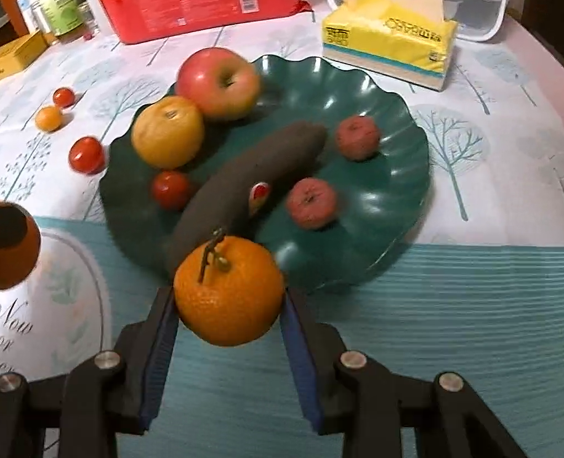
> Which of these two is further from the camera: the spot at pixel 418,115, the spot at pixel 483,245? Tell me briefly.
The spot at pixel 418,115 sits farther back.
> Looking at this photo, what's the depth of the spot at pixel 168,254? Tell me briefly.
It's 179 millimetres away.
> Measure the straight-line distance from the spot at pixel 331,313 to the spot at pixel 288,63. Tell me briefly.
I get 229 millimetres.
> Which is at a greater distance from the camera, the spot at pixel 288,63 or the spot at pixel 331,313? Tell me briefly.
That's the spot at pixel 288,63.
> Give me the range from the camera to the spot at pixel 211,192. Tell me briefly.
I'd estimate 197 millimetres.
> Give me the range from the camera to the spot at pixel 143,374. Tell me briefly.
Depth: 72 millimetres.
